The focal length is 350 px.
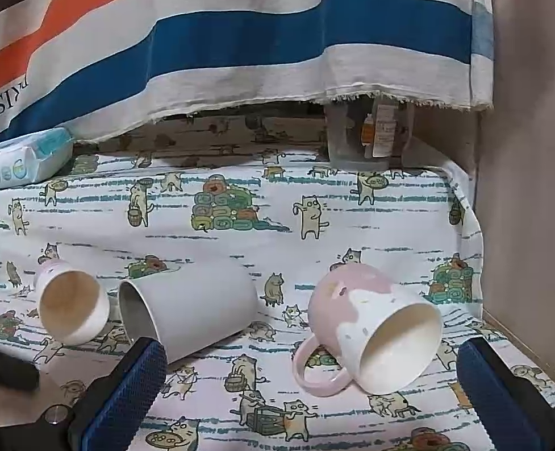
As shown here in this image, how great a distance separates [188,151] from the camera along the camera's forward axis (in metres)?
0.48

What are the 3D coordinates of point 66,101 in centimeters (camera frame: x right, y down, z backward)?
(-30.9, -17.9, -41.7)

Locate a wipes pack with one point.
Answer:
(11, 161)

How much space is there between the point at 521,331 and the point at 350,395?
0.20 m

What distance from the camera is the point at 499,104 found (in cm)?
31.6

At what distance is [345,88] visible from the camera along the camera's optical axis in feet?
1.00

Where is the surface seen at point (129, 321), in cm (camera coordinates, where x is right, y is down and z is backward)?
(-14.1, 8.8, -30.0)

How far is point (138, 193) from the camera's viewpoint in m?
0.38

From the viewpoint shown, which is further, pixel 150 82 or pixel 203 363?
pixel 150 82

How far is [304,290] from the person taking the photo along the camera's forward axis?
410mm

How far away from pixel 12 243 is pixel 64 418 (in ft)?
1.51

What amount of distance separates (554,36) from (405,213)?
0.27 m

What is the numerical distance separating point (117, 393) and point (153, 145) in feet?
1.62

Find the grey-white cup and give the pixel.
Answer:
[185, 303]

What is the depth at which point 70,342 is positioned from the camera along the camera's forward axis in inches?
11.58

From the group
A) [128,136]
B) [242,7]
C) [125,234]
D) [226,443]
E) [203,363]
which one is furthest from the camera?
[128,136]

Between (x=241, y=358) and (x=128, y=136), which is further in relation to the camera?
(x=128, y=136)

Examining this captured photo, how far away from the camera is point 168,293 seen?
26.3cm

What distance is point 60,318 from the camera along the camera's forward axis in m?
0.30

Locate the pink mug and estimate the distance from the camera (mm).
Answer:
(372, 329), 217 mm
